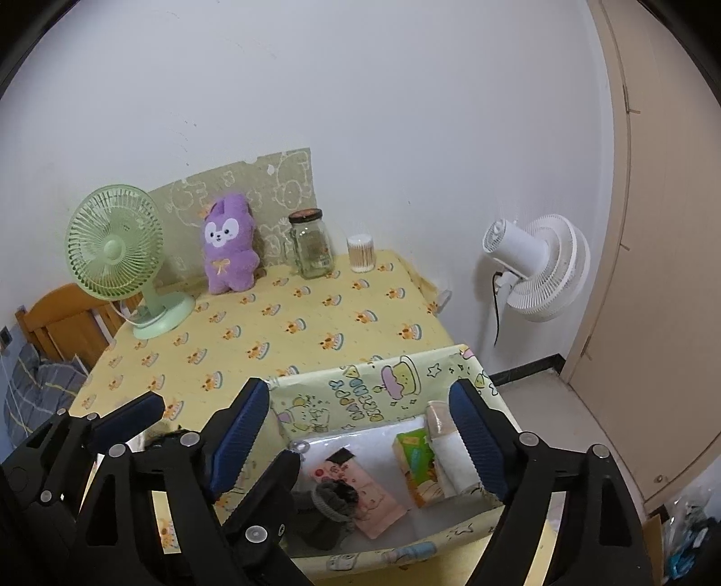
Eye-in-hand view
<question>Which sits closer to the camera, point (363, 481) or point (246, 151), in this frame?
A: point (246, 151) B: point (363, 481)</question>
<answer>B</answer>
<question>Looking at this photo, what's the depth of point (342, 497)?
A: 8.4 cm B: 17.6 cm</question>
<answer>B</answer>
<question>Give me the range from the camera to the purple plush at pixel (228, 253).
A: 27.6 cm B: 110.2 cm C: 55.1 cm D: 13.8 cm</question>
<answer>C</answer>
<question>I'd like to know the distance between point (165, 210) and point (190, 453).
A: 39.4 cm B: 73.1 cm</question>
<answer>B</answer>
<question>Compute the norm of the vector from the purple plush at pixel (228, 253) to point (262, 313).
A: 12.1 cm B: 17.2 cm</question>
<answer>B</answer>
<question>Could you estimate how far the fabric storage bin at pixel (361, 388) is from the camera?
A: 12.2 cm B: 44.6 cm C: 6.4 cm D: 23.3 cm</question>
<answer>D</answer>
